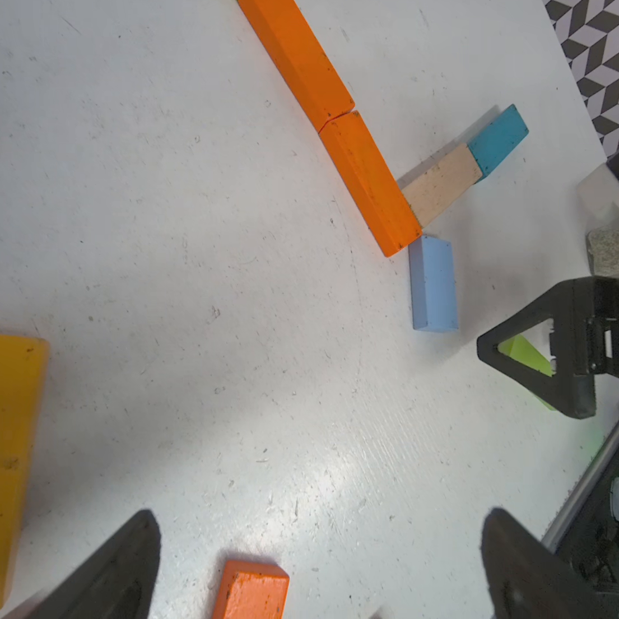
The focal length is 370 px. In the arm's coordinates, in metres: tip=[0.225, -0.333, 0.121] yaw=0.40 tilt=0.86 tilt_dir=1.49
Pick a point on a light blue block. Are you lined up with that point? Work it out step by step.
Light blue block: at (434, 307)
Going straight down, the gripper lands at: (204, 466)
Gap right in the image ≈ 0.148 m
Gap up in the image ≈ 0.088 m
Image right, in the arm's axes = (cos(yaw), sin(yaw)) = (cos(0.40), sin(0.40)) = (0.921, 0.389)
Image up, in the arm's axes = (-sin(yaw), cos(yaw)) = (-0.389, 0.921)
Move = gap right × image right + gap up × image up = 0.148 × (0.921, 0.389) + 0.088 × (-0.389, 0.921) = (0.102, 0.139) m
Goal = tip + move = (0.225, -0.333) + (0.102, 0.139) = (0.327, -0.194) m
Length of the move = √(0.102² + 0.139²) = 0.172 m
Lined up (within 0.02 m)? 0.172 ≥ 0.02, so no
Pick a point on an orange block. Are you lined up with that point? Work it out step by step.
Orange block: at (266, 1)
Going straight down, the gripper lands at: (204, 466)
Gap right in the image ≈ 0.016 m
Gap up in the image ≈ 0.252 m
Image right, in the arm's axes = (cos(yaw), sin(yaw)) = (cos(0.40), sin(0.40)) = (0.921, 0.389)
Image up, in the arm's axes = (-sin(yaw), cos(yaw)) = (-0.389, 0.921)
Move = gap right × image right + gap up × image up = 0.016 × (0.921, 0.389) + 0.252 × (-0.389, 0.921) = (-0.083, 0.238) m
Goal = tip + move = (0.225, -0.333) + (-0.083, 0.238) = (0.142, -0.095) m
Length of the move = √((-0.083)² + 0.238²) = 0.252 m
Lined up (within 0.02 m)? 0.252 ≥ 0.02, so no
